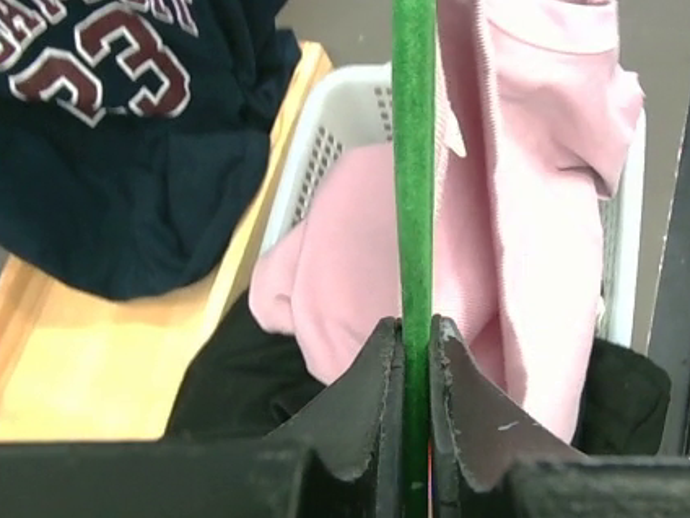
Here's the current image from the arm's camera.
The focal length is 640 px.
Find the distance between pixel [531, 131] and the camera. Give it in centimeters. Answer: 35.0 centimeters.
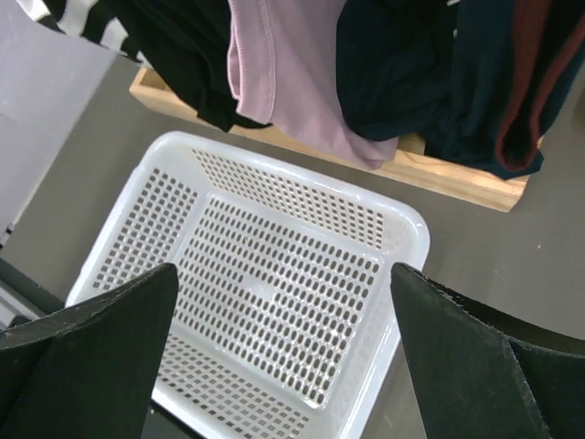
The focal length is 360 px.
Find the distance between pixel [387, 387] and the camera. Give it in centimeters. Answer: 38.5 centimeters.
